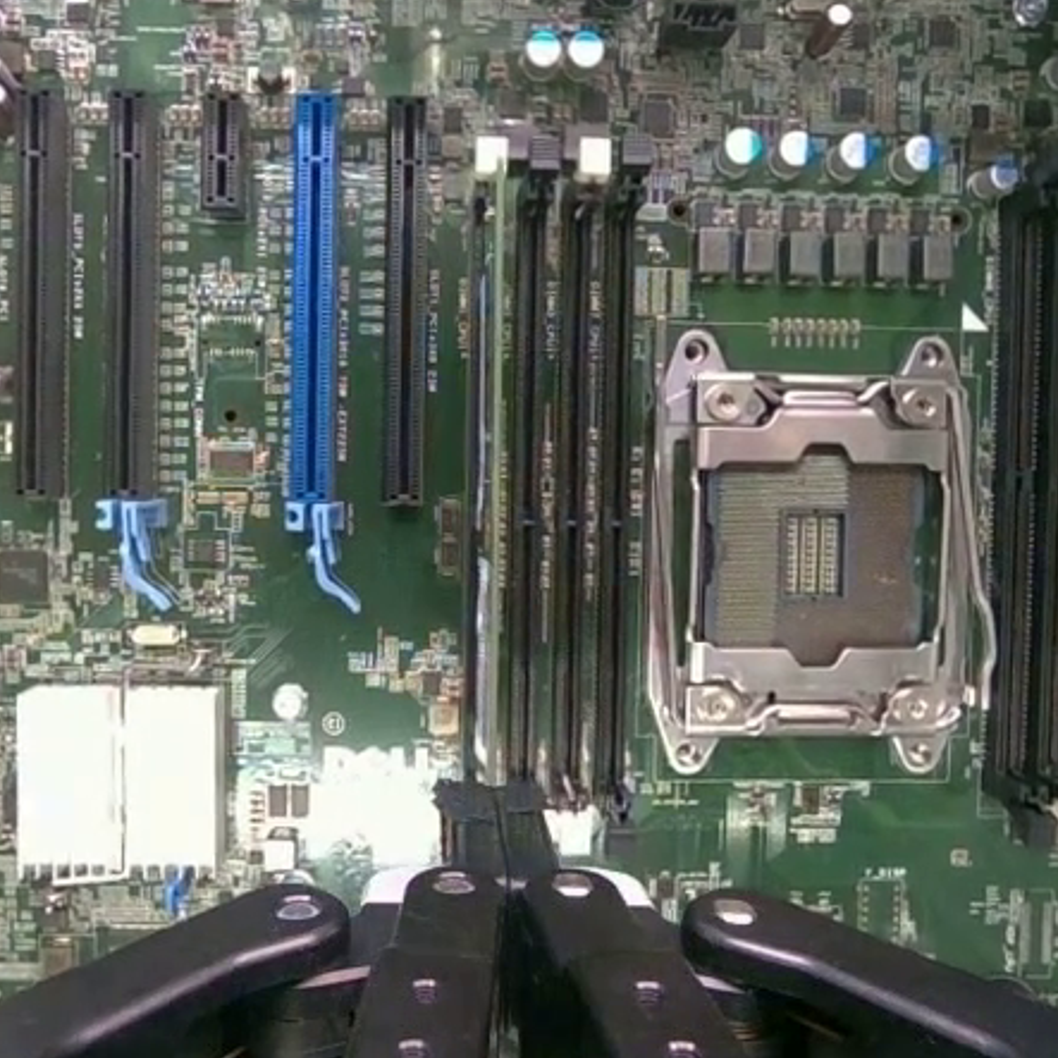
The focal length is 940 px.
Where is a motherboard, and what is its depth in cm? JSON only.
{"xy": [603, 371], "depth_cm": 21.8}
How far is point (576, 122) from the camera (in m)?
0.22
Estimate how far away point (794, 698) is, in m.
0.22
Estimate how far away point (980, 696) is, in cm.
21.9
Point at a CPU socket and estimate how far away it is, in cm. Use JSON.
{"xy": [815, 562], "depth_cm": 22.0}
